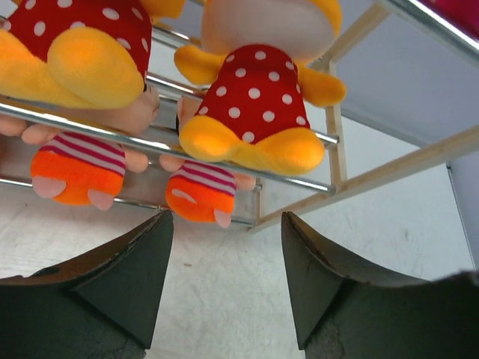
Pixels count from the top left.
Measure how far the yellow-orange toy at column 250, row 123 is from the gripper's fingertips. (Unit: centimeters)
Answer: 8.2
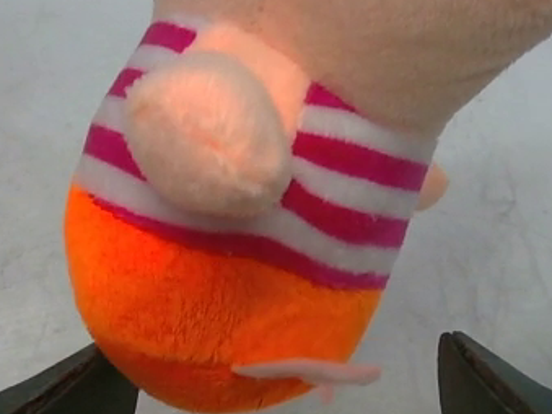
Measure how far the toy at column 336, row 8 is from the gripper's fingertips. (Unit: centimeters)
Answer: 7.6
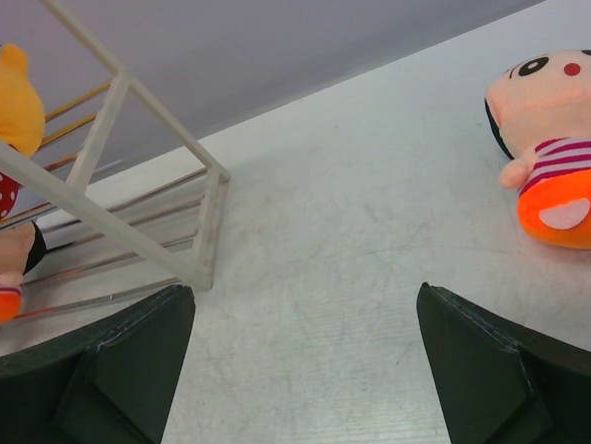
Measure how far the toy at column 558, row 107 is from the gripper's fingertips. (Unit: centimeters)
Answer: 26.3
